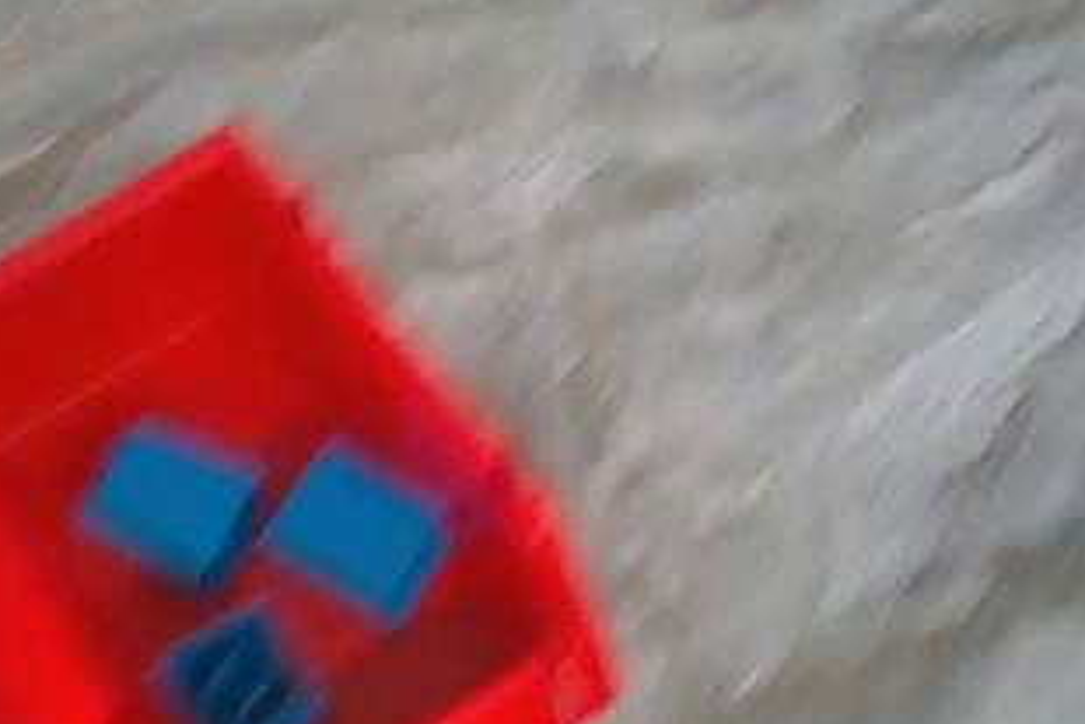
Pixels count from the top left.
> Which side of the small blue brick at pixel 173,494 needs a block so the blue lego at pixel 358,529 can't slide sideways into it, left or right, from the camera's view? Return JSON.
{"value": "right"}
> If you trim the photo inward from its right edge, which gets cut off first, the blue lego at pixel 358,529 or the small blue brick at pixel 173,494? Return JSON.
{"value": "the blue lego"}
